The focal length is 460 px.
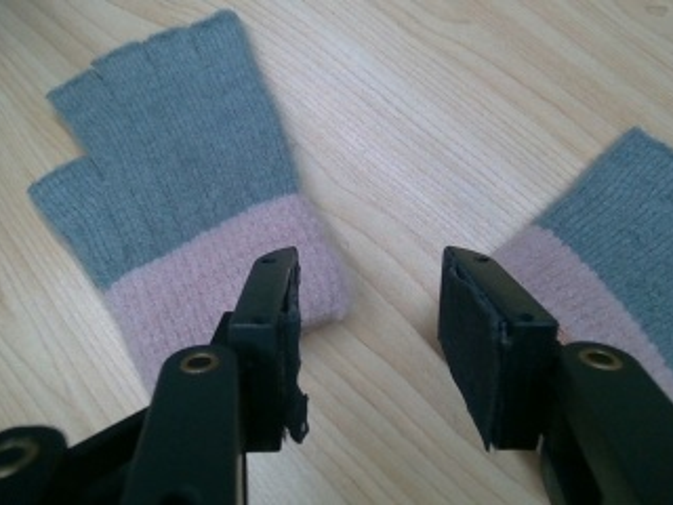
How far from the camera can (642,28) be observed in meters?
0.206

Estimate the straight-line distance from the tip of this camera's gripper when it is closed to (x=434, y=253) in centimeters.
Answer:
7.7

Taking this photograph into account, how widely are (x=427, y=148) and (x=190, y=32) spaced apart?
0.124 metres

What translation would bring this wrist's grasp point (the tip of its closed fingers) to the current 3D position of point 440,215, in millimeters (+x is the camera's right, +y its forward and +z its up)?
(35, 74, 21)

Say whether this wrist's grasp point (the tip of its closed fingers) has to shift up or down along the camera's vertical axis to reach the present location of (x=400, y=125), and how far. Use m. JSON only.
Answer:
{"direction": "up", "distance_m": 0.062}

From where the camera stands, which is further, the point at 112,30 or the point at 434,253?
the point at 112,30

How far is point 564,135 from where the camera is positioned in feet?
0.636

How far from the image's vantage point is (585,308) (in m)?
0.173

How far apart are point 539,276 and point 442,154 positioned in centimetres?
6.3

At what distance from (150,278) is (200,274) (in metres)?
0.021

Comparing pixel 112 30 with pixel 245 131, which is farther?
pixel 112 30

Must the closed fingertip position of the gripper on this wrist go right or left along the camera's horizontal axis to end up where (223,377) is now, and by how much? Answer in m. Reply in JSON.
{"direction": "left", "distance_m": 0.024}

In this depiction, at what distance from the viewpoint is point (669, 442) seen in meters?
0.053

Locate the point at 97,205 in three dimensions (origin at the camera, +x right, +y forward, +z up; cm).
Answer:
(-9.7, 18.5, 1.9)

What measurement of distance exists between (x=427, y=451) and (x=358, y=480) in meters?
0.027

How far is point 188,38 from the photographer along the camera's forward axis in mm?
212

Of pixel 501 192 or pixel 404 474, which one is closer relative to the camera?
pixel 404 474

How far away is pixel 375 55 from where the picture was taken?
0.687ft

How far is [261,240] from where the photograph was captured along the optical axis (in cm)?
18.3

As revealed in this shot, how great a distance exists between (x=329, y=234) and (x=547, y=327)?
0.401 ft

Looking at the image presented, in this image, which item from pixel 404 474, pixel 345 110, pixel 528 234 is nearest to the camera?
pixel 404 474

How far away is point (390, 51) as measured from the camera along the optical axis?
21.0 centimetres

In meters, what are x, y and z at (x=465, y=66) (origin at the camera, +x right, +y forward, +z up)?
(0.058, 0.205, 0.084)

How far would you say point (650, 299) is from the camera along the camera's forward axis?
0.550ft

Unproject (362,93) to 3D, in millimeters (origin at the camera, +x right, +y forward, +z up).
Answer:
(12, 204, 71)

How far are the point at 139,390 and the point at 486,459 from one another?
0.426 ft

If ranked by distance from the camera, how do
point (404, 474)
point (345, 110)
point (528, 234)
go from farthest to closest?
point (345, 110) → point (528, 234) → point (404, 474)
